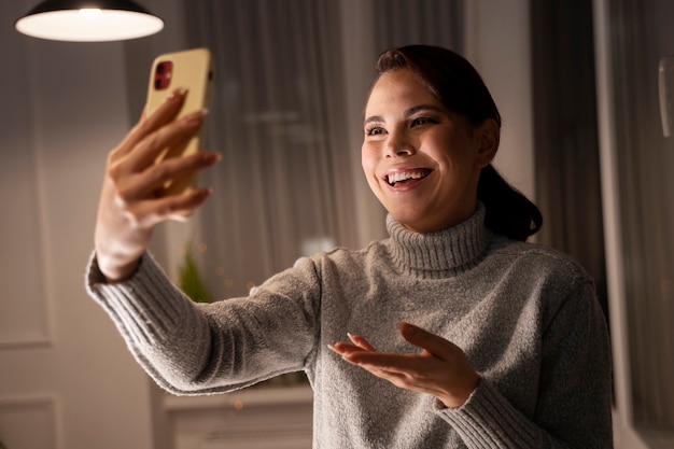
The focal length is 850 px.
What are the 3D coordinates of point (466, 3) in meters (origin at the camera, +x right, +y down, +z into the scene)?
(0.46, -0.79, 3.02)

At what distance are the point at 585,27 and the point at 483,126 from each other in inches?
70.8

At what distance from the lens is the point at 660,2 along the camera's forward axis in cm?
188

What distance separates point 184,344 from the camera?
1.08 meters

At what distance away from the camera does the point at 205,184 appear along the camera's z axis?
133 inches

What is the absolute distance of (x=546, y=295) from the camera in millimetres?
1231

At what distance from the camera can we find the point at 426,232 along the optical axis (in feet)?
4.40

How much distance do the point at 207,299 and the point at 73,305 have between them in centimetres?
51

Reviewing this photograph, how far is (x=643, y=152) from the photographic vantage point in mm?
2107

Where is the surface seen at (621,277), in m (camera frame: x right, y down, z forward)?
(0.81, 0.15, 2.41)

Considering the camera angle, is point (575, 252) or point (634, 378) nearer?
point (634, 378)

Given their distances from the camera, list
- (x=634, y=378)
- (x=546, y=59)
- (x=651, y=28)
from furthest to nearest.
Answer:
(x=546, y=59) > (x=634, y=378) > (x=651, y=28)

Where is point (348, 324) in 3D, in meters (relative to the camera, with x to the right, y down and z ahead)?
(0.02, 0.16, 1.32)

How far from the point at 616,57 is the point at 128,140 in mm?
1781

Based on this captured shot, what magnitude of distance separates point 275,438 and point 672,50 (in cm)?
218

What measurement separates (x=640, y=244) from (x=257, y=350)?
1.33 metres

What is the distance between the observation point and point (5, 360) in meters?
3.29

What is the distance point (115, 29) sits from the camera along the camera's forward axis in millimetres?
2156

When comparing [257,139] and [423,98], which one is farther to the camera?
[257,139]

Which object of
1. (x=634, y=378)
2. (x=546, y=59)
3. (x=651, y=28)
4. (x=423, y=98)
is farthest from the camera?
(x=546, y=59)

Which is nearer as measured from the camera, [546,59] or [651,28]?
[651,28]

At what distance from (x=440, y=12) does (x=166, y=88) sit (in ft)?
7.69

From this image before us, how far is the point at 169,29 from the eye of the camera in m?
3.41
